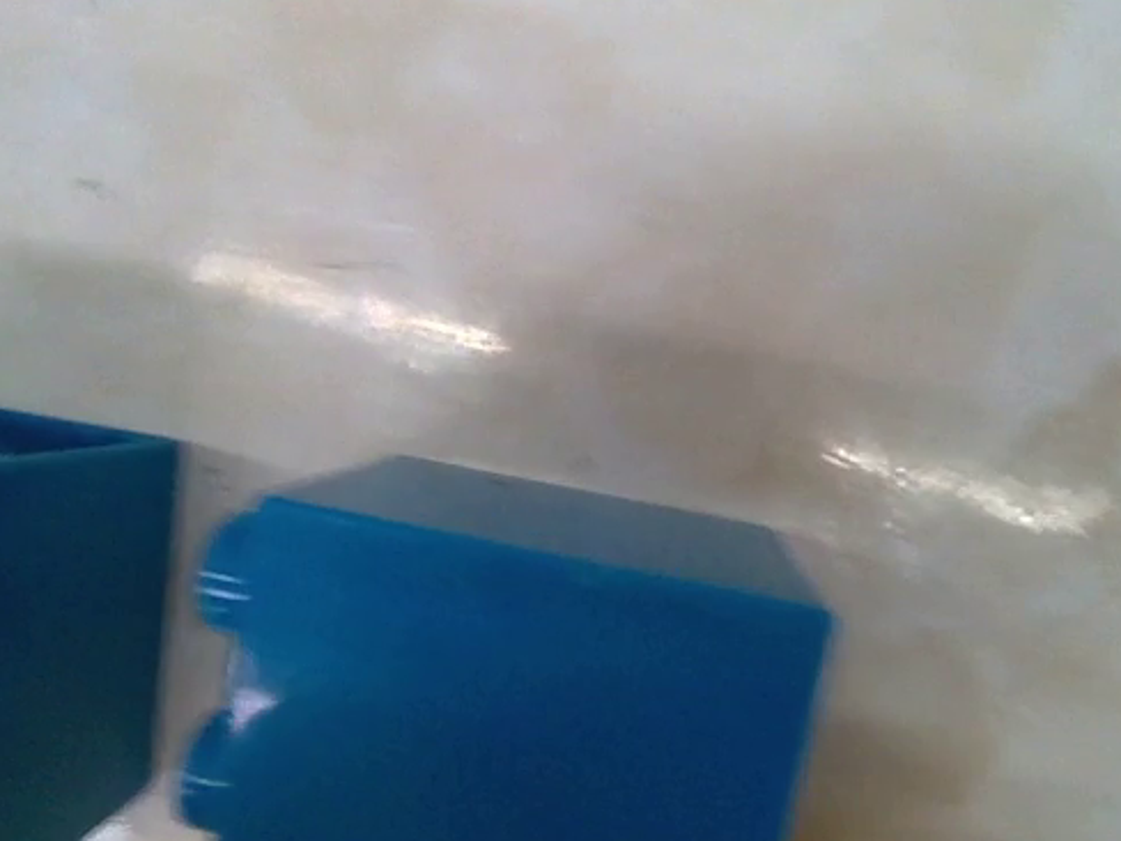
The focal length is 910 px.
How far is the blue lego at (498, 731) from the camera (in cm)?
5.9
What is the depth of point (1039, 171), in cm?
7.9
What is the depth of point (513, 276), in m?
0.09
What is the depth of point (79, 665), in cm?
8.0
